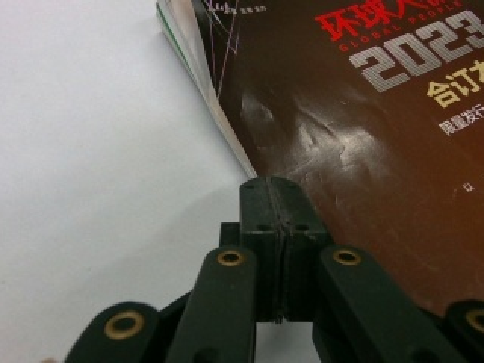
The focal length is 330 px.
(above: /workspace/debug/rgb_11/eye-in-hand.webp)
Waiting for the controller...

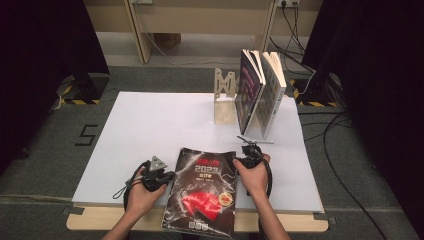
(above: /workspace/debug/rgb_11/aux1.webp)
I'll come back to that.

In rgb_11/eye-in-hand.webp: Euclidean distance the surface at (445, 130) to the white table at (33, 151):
16.1 cm
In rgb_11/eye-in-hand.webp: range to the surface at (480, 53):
16.0 cm
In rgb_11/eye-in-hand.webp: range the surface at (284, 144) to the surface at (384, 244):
4.4 cm
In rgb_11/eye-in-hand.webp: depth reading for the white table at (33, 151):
12.3 cm
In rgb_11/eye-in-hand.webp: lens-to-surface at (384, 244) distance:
9.6 cm
